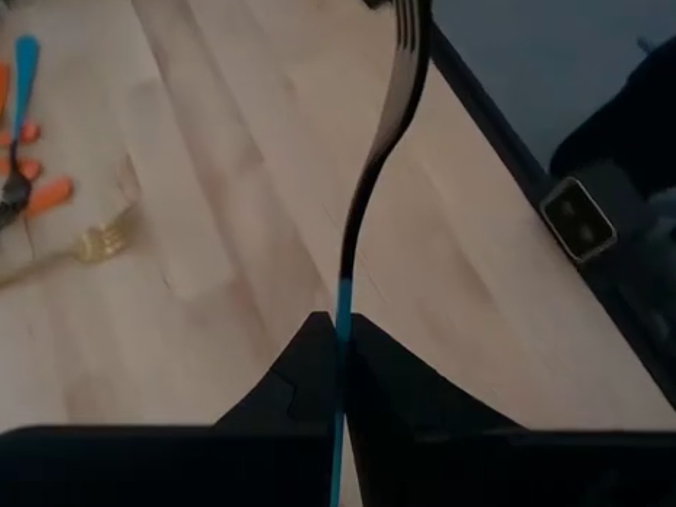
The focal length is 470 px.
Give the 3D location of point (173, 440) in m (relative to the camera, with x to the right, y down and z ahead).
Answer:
(-0.012, 0.014, 0.034)

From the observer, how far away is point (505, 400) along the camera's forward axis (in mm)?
285

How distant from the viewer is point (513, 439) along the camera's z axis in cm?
3.9

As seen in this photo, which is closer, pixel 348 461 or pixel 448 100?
pixel 348 461

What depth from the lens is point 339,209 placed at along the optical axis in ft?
1.080

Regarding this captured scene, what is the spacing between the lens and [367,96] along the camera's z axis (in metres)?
0.360

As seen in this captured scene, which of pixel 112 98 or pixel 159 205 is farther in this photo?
pixel 112 98

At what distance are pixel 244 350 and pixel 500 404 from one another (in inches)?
6.26

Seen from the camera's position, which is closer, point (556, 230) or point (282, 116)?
point (556, 230)

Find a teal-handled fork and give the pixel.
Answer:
(367, 183)

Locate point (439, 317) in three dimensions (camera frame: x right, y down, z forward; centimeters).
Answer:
(6.4, 4.1, 30.3)

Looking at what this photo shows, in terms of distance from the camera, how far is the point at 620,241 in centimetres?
26.4

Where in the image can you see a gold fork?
[51,262]

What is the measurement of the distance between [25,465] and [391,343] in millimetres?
65

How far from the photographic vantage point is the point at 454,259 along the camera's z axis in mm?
315

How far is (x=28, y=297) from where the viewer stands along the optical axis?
0.316m

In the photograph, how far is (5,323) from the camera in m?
0.310

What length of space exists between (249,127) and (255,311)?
5.64 inches

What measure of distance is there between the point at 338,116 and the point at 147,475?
34.3cm
